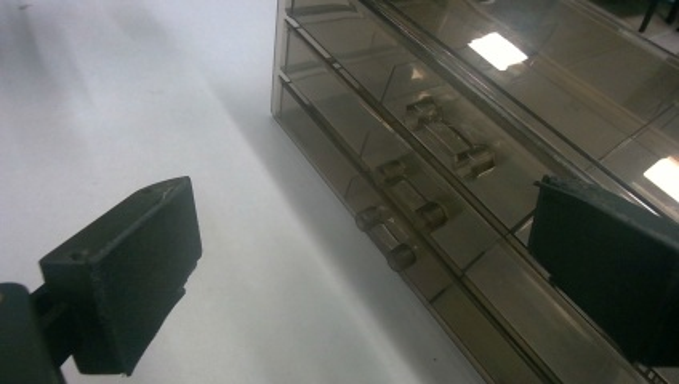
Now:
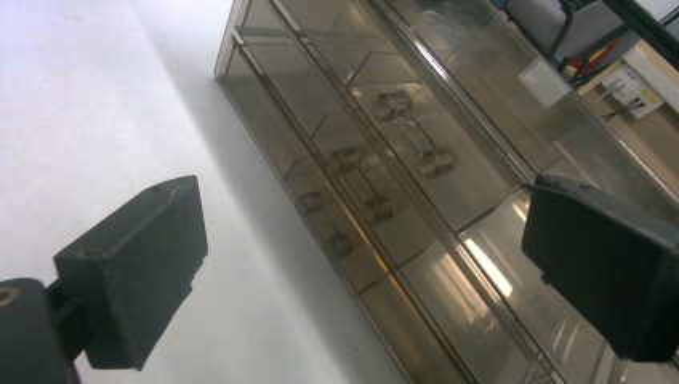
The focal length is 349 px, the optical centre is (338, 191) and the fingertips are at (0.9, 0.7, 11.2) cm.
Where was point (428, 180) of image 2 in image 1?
[469, 181]
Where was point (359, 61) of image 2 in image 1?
[388, 75]
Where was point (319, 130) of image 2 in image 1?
[365, 147]
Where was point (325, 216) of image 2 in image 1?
[386, 228]
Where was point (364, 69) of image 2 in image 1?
[393, 82]
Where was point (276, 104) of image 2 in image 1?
[324, 130]
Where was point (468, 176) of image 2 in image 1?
[517, 170]
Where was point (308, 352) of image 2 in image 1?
[383, 364]
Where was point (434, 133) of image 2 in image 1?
[470, 133]
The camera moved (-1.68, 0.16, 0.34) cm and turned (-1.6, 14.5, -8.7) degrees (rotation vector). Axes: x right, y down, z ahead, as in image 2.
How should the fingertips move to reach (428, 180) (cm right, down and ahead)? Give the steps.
Same point in image 1: (469, 181)
Lens distortion: small
Corrected for the turn = (469, 181) rotated by (1.6, -14.5, 8.7) degrees = (376, 184)
Disparity in x = 376 - 428 = -52 px
Pixels from centre = 376 - 338 = 38 px
Depth = (focal length × move right - pixels from centre × move ahead) / disparity = (349 × (-1.68) - 38 × 0.34) / (-52) = (-586.32 - 12.92) / (-52) = -599.24 / (-52) = 11.5 cm
Right of the camera = (x - centre x) × depth / focal length = (428 - 338) × 11.5 / 349 = 3.0 cm
Down from the camera = (y - centre y) × depth / focal length = (180 - 191) × 11.5 / 349 = -0.4 cm
Offset = (right, down, depth) - fingertips = (3.0, -0.4, 11.5) - (0.9, 0.7, 11.2) = (2.1, -1.1, 0.3) cm
Would closing now pinch that exact spot? maybe
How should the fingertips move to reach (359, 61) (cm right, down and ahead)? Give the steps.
Same point in image 1: (388, 75)
Lens distortion: small
Corrected for the turn = (388, 75) rotated by (1.6, -14.5, 8.7) degrees = (317, 68)
Disparity in x = 317 - 359 = -42 px
Pixels from centre = 317 - 338 = -21 px
Depth = (focal length × move right - pixels from centre × move ahead) / disparity = (349 × (-1.68) - (-21) × 0.34) / (-42) = (-586.32 - (-7.14)) / (-42) = -579.18 / (-42) = 13.8 cm
Right of the camera = (x - centre x) × depth / focal length = (359 - 338) × 13.8 / 349 = 0.8 cm
Down from the camera = (y - centre y) × depth / focal length = (61 - 191) × 13.8 / 349 = -5.1 cm
Offset = (right, down, depth) - fingertips = (0.8, -5.1, 13.8) - (0.9, 0.7, 11.2) = (-0.1, -5.8, 2.6) cm
Would closing now pinch that exact spot? no
